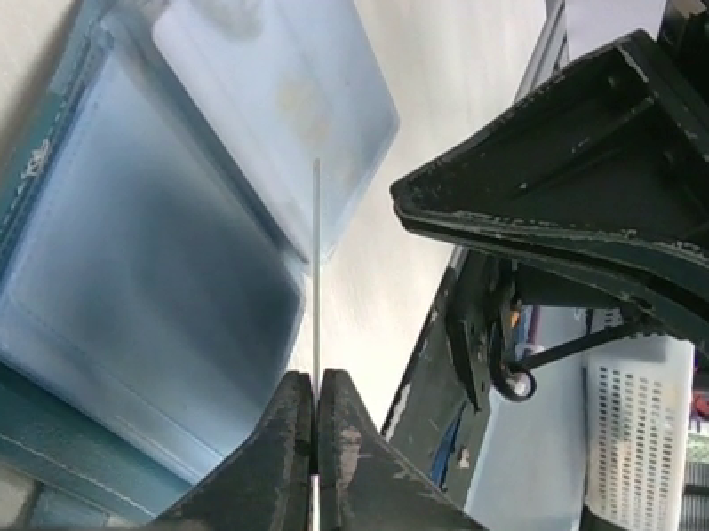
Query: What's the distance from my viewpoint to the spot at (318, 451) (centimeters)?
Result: 10.1 cm from the camera.
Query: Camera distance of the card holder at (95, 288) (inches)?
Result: Depth: 5.3 in.
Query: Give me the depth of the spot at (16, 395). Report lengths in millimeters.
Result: Estimated at 124 mm.
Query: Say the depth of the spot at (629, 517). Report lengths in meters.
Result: About 0.911 m from the camera.
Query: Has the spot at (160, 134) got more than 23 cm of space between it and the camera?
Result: no
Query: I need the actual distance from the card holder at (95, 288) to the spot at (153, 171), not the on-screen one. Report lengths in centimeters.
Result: Approximately 2.8 cm.
